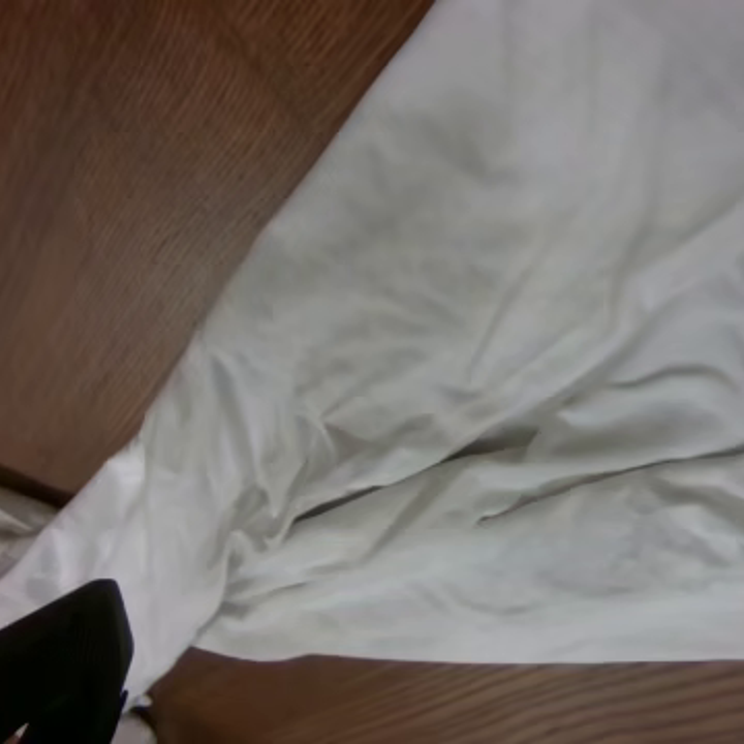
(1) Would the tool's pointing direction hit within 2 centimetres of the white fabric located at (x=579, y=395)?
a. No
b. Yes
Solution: a. No
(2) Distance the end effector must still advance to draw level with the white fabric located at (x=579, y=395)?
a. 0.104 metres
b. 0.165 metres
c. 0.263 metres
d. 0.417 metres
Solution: a. 0.104 metres
